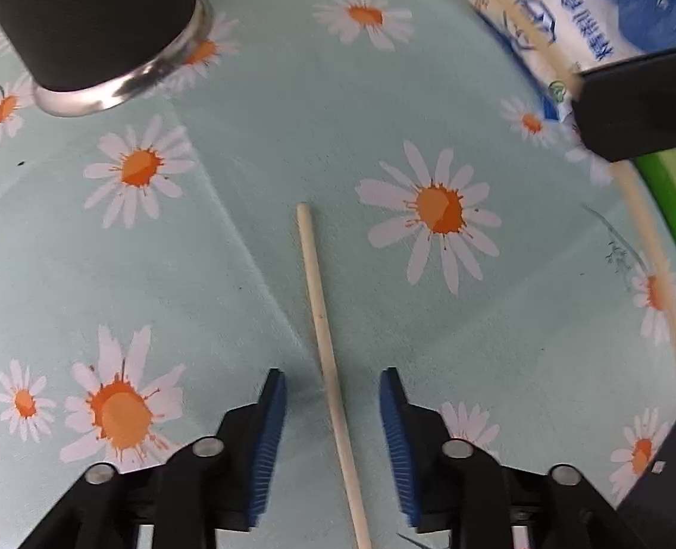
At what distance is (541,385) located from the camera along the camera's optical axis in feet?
0.46

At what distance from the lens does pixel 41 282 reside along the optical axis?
0.400 feet

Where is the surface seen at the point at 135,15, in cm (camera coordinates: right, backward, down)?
(-9.1, -11.7, -11.9)

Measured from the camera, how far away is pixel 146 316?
12.6 centimetres

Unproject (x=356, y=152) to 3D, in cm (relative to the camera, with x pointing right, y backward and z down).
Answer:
(0.8, -15.5, -5.3)

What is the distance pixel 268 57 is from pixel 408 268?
12.8 cm

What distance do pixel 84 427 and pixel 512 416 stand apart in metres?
0.18

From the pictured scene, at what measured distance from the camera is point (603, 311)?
0.506 ft

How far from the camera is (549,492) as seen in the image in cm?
5.9

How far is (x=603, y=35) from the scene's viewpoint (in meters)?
0.15

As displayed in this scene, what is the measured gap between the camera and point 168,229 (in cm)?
13.6

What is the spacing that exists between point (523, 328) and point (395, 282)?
0.06 m

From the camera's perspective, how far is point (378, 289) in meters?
0.14

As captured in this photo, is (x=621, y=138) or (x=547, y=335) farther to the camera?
(x=547, y=335)

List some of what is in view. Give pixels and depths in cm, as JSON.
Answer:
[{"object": "daisy-print tablecloth", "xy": [245, 187], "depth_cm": 14.4}, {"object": "pale chopstick", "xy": [330, 360], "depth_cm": 13.1}]

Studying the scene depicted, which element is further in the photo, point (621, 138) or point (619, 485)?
point (619, 485)

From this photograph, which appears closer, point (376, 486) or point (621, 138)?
point (621, 138)

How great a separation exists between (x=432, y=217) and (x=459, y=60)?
111 millimetres
